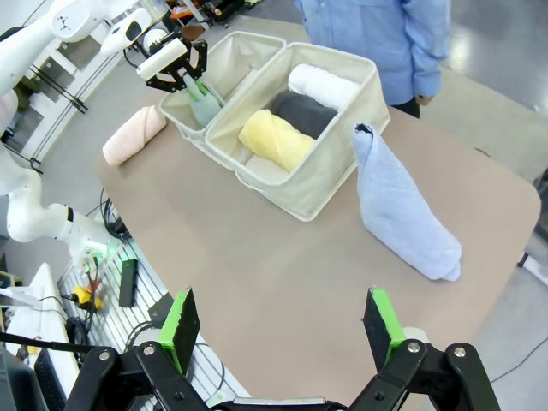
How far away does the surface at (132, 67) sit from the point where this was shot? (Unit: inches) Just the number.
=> 129.8
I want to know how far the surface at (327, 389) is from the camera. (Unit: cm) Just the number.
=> 43.5
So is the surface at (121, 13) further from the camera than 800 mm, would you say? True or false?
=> false
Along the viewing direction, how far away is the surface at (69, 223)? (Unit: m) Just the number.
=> 0.842
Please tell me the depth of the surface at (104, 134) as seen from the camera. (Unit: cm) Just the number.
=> 286.1
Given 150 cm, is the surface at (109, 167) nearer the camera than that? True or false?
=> true
